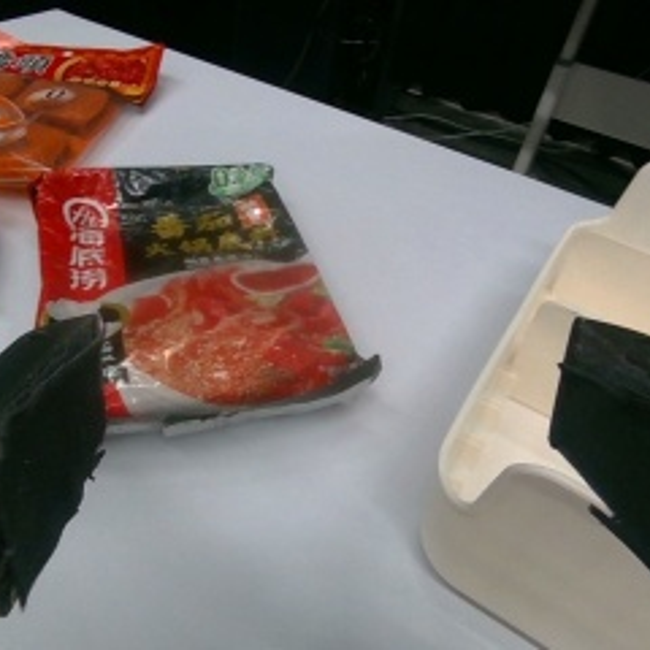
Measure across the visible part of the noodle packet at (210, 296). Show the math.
Real size ≈ 13.5 cm
Edges: (38, 304), (325, 291)
Size in the image = √((325 - 38)² + (304 - 291)²) = 287 px
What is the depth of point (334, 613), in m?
0.205
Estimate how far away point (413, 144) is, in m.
0.494
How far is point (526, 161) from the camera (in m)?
1.669
